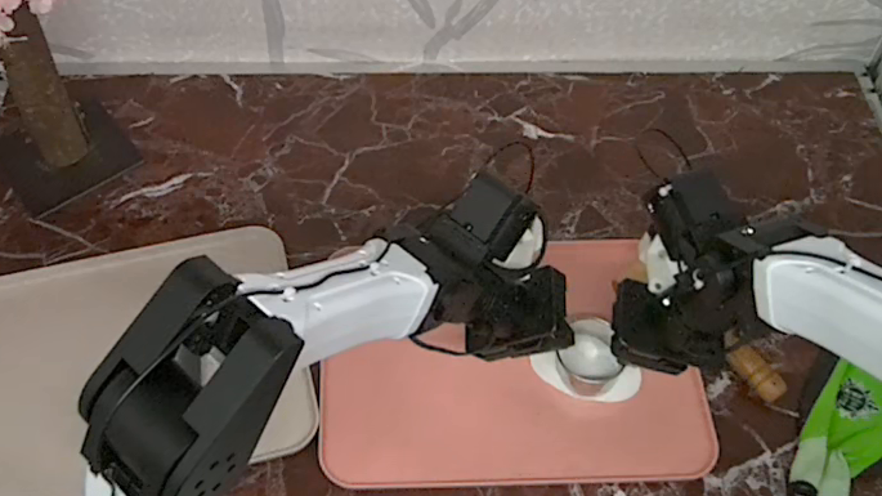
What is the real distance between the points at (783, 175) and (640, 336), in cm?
40.3
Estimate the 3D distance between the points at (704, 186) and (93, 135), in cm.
72.1
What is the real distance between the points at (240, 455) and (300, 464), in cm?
35.8
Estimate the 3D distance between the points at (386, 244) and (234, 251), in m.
0.38
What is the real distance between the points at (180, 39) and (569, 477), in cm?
72.4
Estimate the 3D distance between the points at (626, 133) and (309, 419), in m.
0.53
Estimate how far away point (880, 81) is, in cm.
125.5
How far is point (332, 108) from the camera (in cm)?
119.1
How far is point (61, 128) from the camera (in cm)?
108.9
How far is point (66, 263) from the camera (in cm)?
104.8
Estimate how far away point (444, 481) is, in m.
0.89
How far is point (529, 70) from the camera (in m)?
1.24
